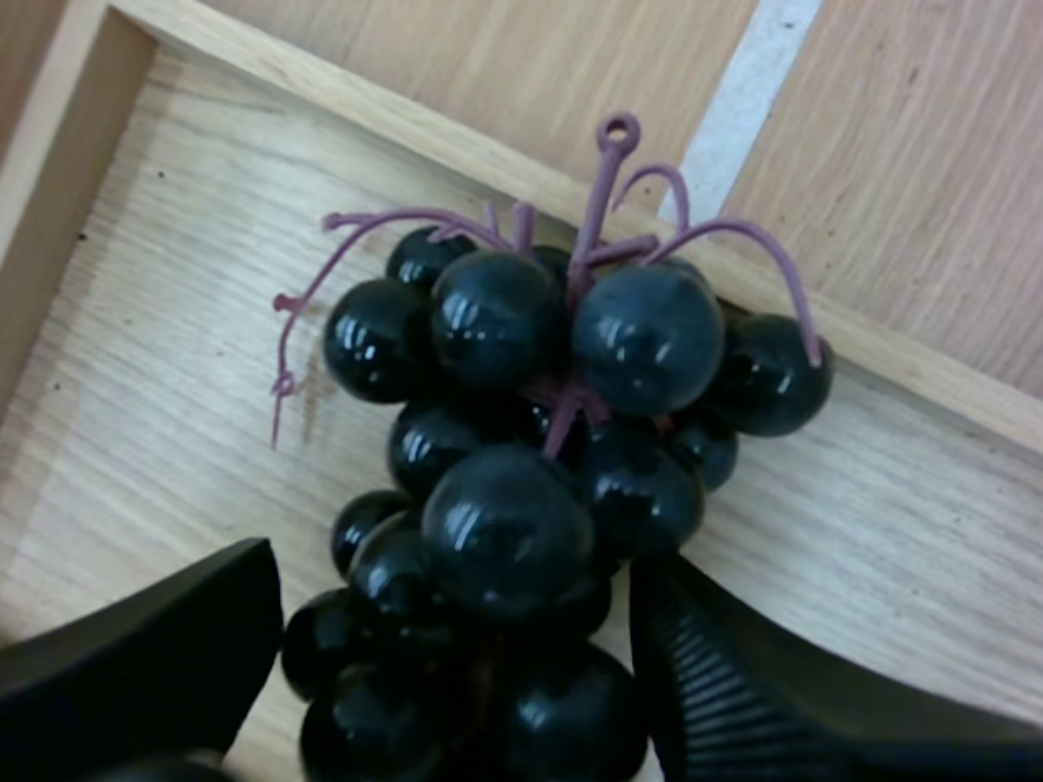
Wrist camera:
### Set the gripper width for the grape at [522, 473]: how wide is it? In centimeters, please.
2.1 cm

